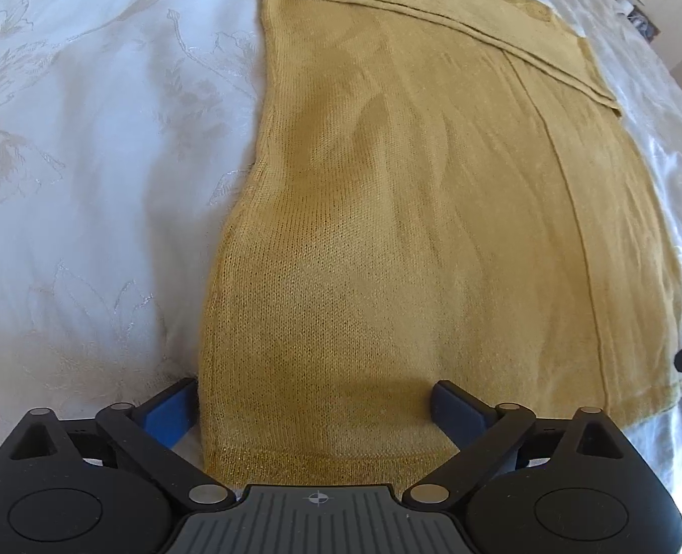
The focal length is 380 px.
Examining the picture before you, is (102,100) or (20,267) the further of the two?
(102,100)

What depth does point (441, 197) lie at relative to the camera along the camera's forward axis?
17.6 centimetres

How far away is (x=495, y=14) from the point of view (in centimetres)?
29.1

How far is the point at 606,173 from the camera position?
253mm

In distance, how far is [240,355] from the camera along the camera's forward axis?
11.6 cm

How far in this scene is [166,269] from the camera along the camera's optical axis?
0.126 metres

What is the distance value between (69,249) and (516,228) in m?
0.212

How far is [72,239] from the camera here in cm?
11.5

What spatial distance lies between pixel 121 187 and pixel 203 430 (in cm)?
9.9

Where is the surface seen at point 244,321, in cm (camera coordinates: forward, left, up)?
(11.9, 3.2, -1.5)

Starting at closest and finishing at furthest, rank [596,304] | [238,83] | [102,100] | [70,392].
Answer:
1. [70,392]
2. [102,100]
3. [238,83]
4. [596,304]

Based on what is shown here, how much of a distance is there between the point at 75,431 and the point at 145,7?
23.7cm

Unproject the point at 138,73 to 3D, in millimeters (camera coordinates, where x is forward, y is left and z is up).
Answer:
(150, 101, 106)

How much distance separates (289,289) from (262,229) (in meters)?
0.024

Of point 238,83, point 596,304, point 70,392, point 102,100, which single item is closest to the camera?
point 70,392

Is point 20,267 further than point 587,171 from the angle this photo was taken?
No

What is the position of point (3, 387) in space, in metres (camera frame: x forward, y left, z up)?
(0.091, 0.125, -0.039)

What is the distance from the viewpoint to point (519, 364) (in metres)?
0.162

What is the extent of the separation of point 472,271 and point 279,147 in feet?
0.342

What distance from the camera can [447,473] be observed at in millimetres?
66

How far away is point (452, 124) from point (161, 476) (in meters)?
0.216

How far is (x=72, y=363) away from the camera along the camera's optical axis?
0.105 meters
